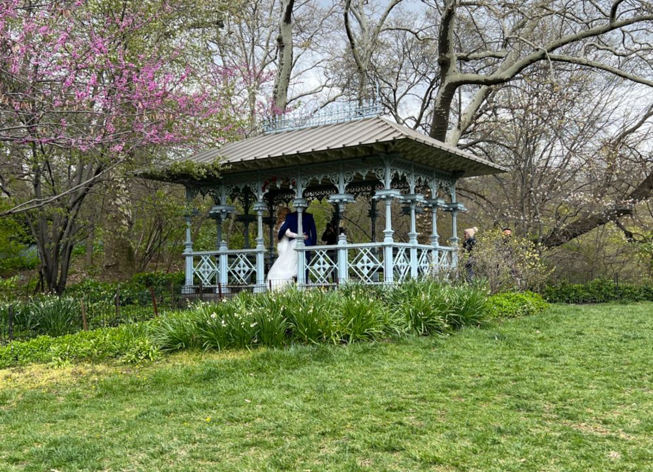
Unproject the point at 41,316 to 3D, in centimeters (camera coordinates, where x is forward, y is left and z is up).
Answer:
(1015, 489, -138)

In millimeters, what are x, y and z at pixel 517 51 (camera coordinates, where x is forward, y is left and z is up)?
(18594, -6004, 5799)

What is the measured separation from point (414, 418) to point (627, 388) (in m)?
2.44

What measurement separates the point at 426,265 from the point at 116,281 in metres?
10.5

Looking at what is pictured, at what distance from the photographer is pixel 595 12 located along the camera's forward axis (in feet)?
61.5

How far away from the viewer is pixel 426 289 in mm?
10398

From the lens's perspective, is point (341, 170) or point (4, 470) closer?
point (4, 470)

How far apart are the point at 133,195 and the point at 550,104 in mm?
12445

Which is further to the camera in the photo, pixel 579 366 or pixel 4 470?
pixel 579 366

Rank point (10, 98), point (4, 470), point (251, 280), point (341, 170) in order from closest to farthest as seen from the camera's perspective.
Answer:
point (4, 470)
point (10, 98)
point (341, 170)
point (251, 280)

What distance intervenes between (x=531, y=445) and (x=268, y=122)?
12.6m

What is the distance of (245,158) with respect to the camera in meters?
12.9

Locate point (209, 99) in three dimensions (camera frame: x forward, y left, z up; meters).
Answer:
(13.90, 2.74, 3.21)

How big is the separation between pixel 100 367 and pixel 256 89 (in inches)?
567

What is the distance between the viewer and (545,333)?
31.2 feet

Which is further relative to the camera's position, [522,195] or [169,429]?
[522,195]

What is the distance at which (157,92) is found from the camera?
11609mm

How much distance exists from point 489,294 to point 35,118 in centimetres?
954

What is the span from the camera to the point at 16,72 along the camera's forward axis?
942cm

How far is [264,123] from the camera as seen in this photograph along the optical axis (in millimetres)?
15734

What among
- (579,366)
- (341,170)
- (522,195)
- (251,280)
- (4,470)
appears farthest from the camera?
(522,195)

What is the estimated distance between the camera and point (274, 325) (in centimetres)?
826

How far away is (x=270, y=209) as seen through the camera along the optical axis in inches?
669
